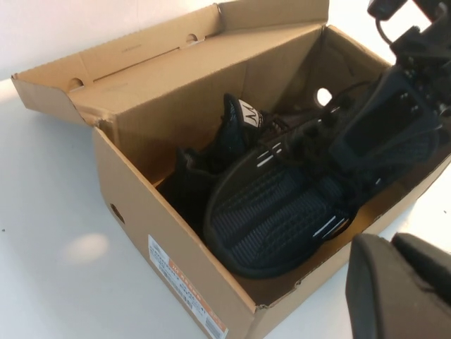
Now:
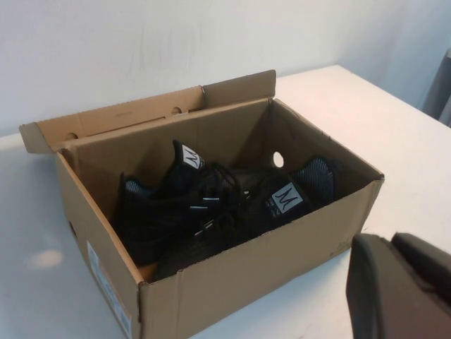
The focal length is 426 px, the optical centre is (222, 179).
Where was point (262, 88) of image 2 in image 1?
[309, 9]
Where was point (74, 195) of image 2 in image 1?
[126, 181]
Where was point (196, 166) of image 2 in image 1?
[256, 124]
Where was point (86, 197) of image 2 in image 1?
[150, 189]
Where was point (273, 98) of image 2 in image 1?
[327, 24]
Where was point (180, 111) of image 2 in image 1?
[195, 39]
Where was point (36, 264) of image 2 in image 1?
[78, 256]
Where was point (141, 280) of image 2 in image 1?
[253, 303]
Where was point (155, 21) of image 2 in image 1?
out of view
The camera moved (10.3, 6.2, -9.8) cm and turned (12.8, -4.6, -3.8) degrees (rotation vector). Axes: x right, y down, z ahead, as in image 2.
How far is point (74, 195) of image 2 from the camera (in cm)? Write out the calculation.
Same point in image 1: (126, 181)
Lens distortion: small
Corrected for the turn = (126, 181) rotated by (-12.8, 4.6, 3.8) degrees = (156, 272)
Parallax in x = 156 − 74 = 82 px
Pixels from centre = 156 − 222 = -66 px
Depth = (focal length × move right − pixels from centre × move ahead) / parallax = (426 × 10.3 − (-66) × (-9.8)) / 82 = (4387.8 − 646.8) / 82 = 3741 / 82 = 45.6 cm
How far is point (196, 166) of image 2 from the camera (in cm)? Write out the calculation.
Same point in image 1: (256, 124)
Lens distortion: small
Corrected for the turn = (256, 124) rotated by (-12.8, 4.6, 3.8) degrees = (291, 223)
Parallax in x = 291 − 196 = 95 px
Pixels from centre = 291 − 222 = 69 px
Depth = (focal length × move right − pixels from centre × move ahead) / parallax = (426 × 10.3 − 69 × (-9.8)) / 95 = (4387.8 − (-676.2)) / 95 = 5064 / 95 = 53.3 cm
